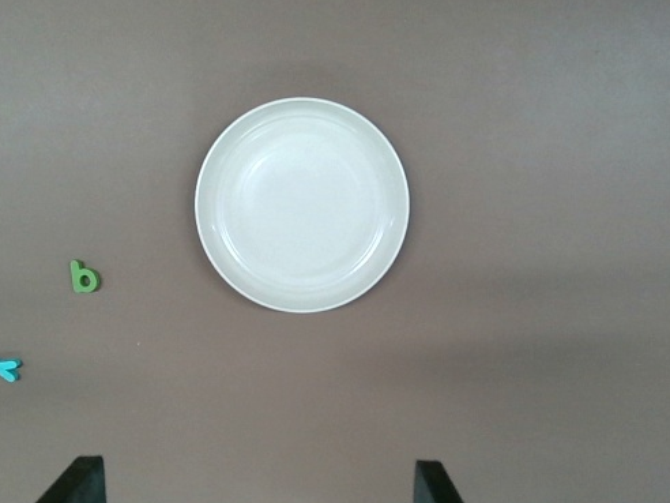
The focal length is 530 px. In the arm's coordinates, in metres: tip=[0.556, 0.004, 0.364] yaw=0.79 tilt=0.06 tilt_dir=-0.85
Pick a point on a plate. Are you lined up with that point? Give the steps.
Plate: pixel (302, 203)
Going straight down, the gripper lands at: (285, 275)
Gap right in the picture ~ 0.018 m
Gap up in the picture ~ 0.069 m
Picture right, in the arm's axes = (cos(yaw), sin(yaw)) = (cos(0.79), sin(0.79)) = (0.704, 0.710)
Picture up, in the arm's axes = (-sin(yaw), cos(yaw)) = (-0.710, 0.704)
Move = gap right * picture right + gap up * picture up = 0.018 * (0.704, 0.710) + 0.069 * (-0.710, 0.704) = (-0.036, 0.061) m
Goal = tip + move = (0.556, 0.004) + (-0.036, 0.061) = (0.520, 0.065) m
Length of the move = sqrt((-0.036)**2 + 0.061**2) = 0.071 m
Lined up (within 0.02 m)? 0.071 >= 0.02, so no
